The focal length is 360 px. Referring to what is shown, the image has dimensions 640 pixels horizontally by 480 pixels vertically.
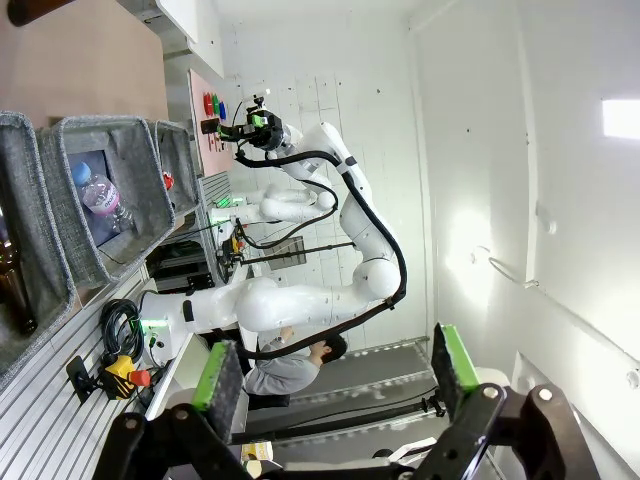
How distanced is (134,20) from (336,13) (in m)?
2.755

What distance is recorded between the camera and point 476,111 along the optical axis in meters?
2.354

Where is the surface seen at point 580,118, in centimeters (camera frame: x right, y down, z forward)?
(131.2, -64.1, 140.2)

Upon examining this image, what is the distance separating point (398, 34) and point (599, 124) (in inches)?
94.48

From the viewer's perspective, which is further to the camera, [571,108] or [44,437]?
[571,108]

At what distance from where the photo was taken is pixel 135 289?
909 millimetres

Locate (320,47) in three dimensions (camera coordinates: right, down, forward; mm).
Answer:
(6, -1887, 3089)

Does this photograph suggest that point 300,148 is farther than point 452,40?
No

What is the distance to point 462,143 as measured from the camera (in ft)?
8.809

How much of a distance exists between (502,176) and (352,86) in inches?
68.53

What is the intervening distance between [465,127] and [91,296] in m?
2.747

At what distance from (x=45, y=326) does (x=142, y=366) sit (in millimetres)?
644

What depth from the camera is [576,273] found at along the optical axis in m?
1.658

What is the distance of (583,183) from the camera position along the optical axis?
58.96 inches

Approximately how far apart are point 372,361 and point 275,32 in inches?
144.98

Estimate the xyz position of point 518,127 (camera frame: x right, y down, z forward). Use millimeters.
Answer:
(1227, -731, 1920)

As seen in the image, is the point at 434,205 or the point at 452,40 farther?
the point at 434,205

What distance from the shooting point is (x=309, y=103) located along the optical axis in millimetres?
3284

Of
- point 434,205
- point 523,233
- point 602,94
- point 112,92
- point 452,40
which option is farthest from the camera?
point 434,205

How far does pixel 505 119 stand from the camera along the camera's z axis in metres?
2.041

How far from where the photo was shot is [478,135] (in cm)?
240.6

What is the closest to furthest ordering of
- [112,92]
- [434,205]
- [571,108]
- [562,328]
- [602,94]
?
1. [112,92]
2. [602,94]
3. [571,108]
4. [562,328]
5. [434,205]

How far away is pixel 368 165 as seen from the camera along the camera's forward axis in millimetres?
3536
